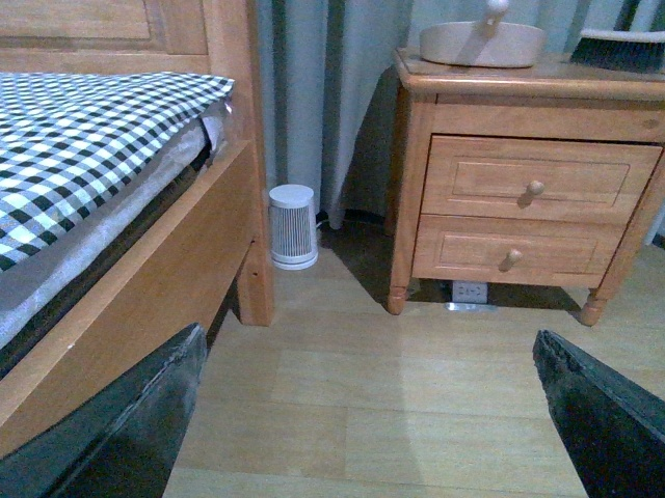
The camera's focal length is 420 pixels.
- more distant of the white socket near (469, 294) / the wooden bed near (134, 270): The white socket
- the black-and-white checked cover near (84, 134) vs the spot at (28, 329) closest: The spot at (28, 329)
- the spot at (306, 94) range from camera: 96.6 centimetres
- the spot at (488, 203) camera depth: 73.9 centimetres
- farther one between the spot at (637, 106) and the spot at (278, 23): The spot at (278, 23)
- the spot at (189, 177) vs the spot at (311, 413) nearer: The spot at (189, 177)
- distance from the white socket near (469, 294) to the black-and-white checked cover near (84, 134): 78.2 centimetres
